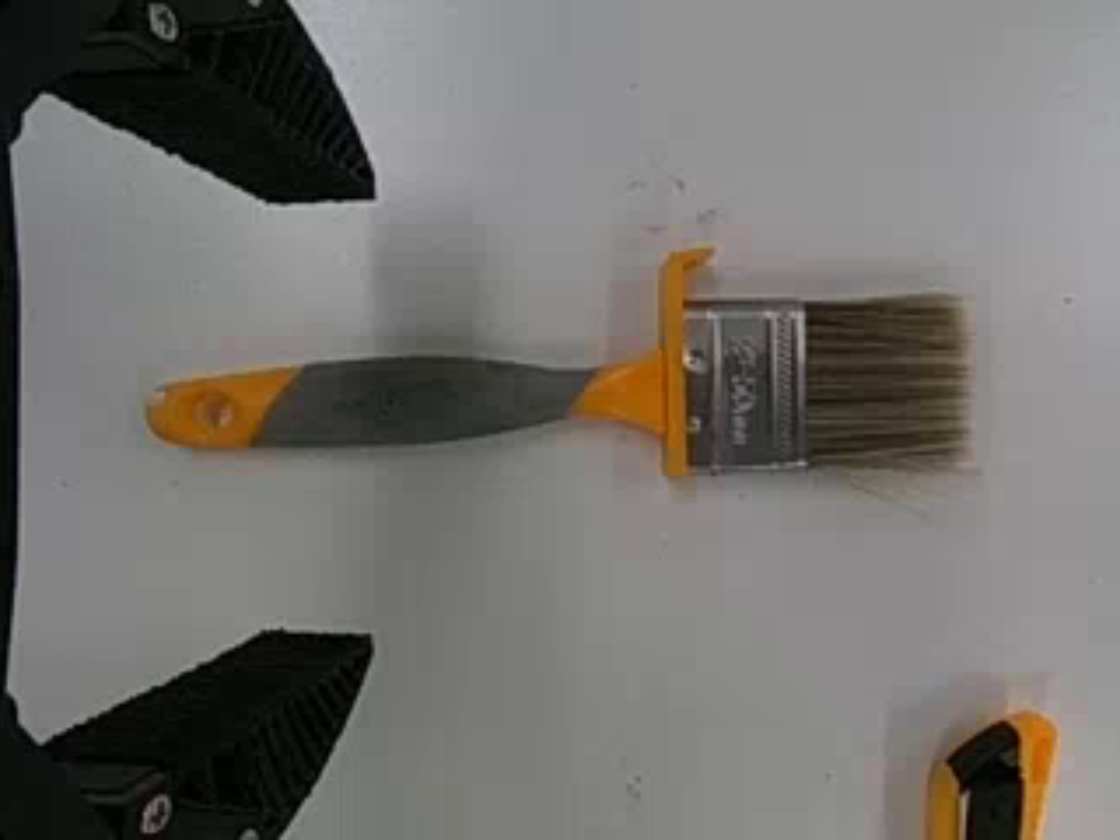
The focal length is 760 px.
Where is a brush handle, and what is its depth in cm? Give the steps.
Pixel: (421, 400)
Edges: (148, 414), (581, 391)
Size in the image = √((581 - 148)² + (414 - 391)²) = 434 px
True size ≈ 11.4 cm
Depth = focal length × true size / size in the image = 760 × 11.4 / 434 = 20.0 cm
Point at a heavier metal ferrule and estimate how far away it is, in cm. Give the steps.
Pixel: (743, 334)
Edges: (742, 301), (747, 469)
Size in the image = √((747 - 742)² + (469 - 301)²) = 168 px
True size ≈ 4.8 cm
Depth = focal length × true size / size in the image = 760 × 4.8 / 168 = 21.7 cm
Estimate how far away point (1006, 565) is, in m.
0.242
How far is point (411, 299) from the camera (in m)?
0.215
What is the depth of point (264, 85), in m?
0.157
